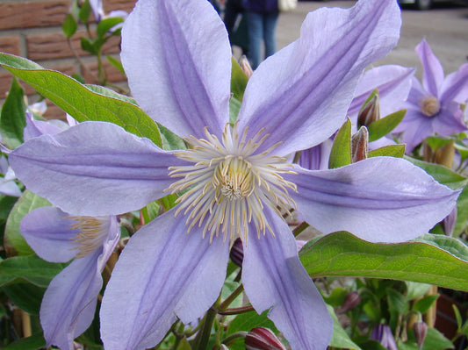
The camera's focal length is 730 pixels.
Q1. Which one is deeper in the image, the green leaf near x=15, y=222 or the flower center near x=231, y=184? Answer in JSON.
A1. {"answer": "green leaf"}

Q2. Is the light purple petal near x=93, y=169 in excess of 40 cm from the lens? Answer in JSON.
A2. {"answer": false}

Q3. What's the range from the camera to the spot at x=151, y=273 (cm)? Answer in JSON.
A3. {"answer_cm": 25.4}

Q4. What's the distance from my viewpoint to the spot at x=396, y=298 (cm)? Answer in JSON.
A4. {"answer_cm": 46.3}

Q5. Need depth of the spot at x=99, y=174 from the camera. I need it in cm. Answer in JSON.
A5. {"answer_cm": 24.8}

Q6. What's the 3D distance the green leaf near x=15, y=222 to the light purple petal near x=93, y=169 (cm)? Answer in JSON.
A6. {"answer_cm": 10.5}

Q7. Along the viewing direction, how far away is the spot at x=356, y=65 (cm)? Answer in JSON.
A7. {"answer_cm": 24.6}

